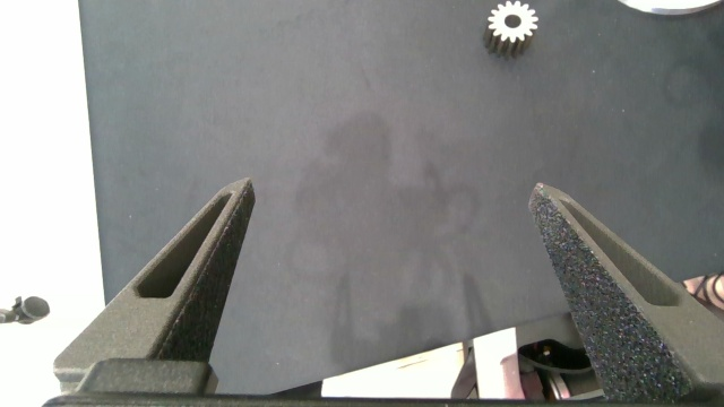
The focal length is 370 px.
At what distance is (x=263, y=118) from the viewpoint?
361 millimetres

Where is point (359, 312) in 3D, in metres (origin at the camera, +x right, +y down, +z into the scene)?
(-0.002, 0.093, 0.311)

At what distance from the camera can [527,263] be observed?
0.304 metres

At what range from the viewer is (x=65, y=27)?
0.414 m

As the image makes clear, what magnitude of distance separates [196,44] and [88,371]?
0.405 m

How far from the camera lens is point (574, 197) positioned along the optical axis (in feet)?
1.027

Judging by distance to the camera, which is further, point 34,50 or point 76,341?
point 34,50

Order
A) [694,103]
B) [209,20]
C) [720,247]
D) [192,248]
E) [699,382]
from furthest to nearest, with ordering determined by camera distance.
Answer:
[209,20] → [694,103] → [720,247] → [192,248] → [699,382]

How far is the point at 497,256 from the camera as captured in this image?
0.308m

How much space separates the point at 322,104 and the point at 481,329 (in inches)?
9.75

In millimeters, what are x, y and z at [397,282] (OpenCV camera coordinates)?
(31, 67, 313)

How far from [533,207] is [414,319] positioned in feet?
0.668

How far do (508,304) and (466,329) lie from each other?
0.040 meters

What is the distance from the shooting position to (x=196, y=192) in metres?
0.352

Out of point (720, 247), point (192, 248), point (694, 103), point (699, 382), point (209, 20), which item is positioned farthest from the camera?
point (209, 20)

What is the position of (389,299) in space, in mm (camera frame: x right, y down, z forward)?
(24, 81, 310)

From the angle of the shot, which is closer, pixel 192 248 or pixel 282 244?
pixel 192 248

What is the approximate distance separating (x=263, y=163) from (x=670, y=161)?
35.9 cm

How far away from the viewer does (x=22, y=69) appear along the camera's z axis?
0.408m

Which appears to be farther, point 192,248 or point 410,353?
point 410,353

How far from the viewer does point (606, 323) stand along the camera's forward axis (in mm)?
84

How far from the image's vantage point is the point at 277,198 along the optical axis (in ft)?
1.121

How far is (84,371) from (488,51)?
37.5 centimetres
